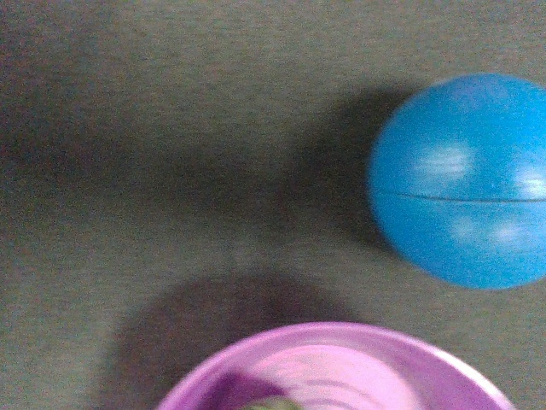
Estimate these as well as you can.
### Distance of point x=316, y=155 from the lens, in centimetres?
about 18.6 cm

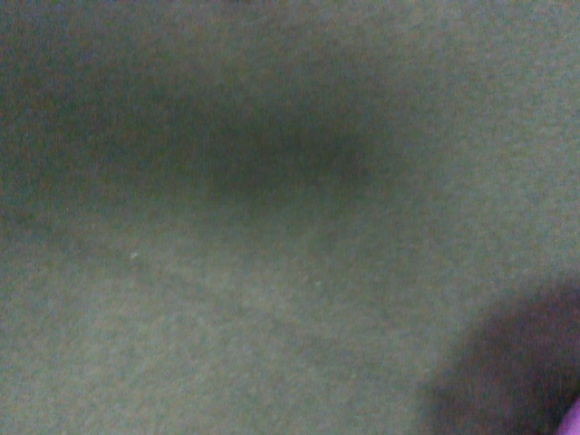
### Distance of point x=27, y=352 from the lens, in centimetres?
about 18.1 cm

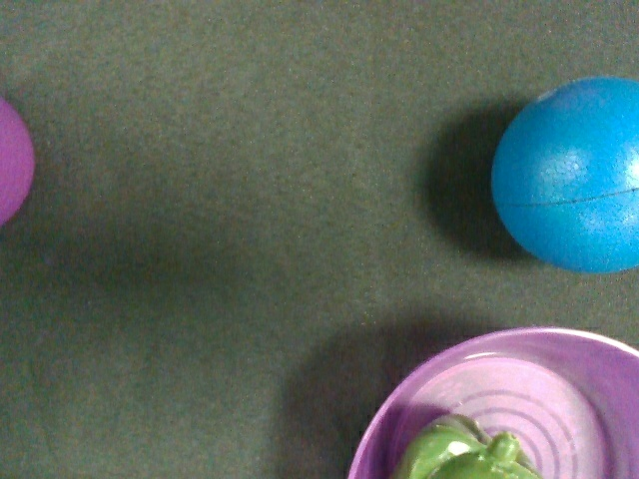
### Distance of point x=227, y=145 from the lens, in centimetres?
about 22.9 cm

